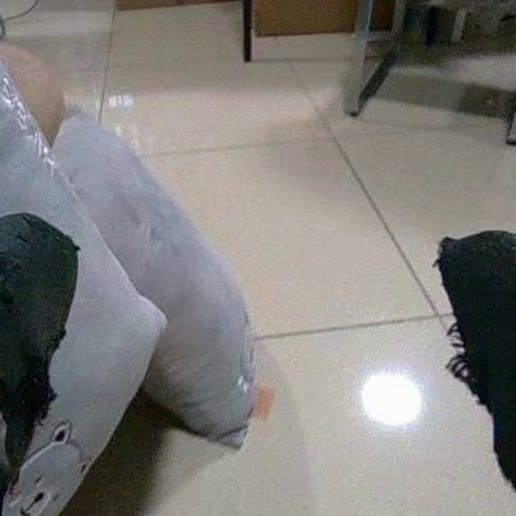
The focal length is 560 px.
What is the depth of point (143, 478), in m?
0.646
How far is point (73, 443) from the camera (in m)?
0.364
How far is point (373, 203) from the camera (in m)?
1.051
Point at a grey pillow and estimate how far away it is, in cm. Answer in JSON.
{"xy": [199, 378], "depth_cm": 59.9}
